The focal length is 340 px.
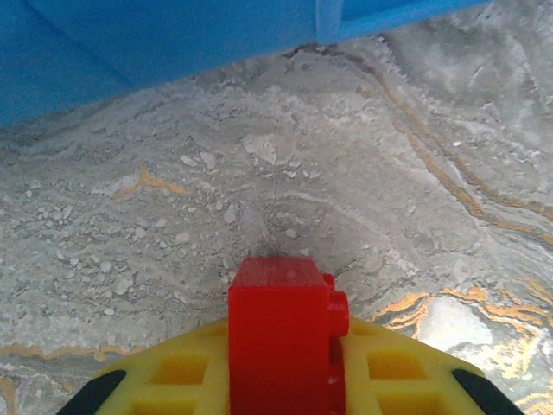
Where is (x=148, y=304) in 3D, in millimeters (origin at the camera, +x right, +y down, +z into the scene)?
(-39, 29, 100)

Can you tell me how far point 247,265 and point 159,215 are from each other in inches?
1.29

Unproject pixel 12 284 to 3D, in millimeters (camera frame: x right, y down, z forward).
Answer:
(-80, 23, 100)

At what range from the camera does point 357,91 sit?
9.7cm

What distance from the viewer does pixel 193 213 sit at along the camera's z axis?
0.099m

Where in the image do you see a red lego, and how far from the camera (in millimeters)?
(278, 334), 64 millimeters

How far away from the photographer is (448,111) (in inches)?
3.80

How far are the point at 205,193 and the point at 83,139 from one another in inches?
1.55

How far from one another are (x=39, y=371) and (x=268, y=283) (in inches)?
3.35

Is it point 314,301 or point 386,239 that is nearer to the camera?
point 314,301

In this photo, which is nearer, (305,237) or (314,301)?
(314,301)

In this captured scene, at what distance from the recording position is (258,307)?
0.064m

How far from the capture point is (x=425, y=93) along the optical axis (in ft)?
0.317

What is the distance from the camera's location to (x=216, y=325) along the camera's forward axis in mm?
83

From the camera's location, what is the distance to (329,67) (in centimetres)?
9.7

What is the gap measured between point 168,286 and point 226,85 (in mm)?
61

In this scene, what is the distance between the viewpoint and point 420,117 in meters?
0.097
